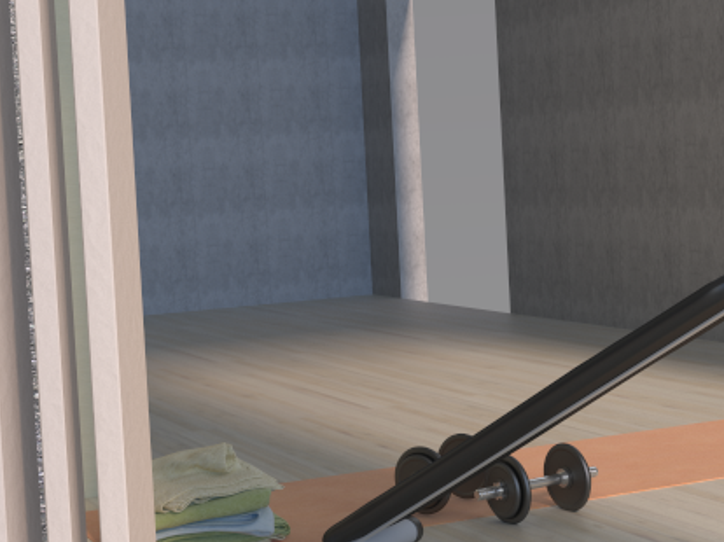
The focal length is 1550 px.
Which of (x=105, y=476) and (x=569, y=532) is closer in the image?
(x=105, y=476)

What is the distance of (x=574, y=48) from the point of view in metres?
8.05

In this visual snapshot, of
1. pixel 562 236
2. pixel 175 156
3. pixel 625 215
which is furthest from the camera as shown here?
pixel 175 156

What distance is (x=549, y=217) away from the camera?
27.6ft

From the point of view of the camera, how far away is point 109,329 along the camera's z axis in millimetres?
845

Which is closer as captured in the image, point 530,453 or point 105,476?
point 105,476

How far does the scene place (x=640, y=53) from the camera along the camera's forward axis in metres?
7.52

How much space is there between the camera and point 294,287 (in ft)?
34.0

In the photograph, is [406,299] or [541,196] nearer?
[541,196]

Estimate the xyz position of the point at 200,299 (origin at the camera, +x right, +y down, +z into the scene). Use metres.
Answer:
(-1.05, 0.19, 10.11)

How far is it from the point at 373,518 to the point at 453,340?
4497mm

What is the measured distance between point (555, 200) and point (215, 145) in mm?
2691

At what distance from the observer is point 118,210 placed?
2.82ft

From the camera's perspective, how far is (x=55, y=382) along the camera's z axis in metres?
0.83

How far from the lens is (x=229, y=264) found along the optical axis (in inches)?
401

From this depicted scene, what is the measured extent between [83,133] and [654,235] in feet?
22.6

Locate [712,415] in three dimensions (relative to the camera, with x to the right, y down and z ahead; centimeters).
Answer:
(118, 49, 526)

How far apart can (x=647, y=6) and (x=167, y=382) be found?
291 centimetres

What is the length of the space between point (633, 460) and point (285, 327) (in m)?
4.37

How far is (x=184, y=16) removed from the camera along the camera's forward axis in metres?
9.97

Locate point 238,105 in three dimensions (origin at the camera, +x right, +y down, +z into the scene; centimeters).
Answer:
(-81, -109, 1015)

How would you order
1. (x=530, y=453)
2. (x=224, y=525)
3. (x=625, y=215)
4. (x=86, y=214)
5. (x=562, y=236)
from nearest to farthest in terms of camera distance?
(x=86, y=214) < (x=224, y=525) < (x=530, y=453) < (x=625, y=215) < (x=562, y=236)

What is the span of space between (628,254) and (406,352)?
1274 mm
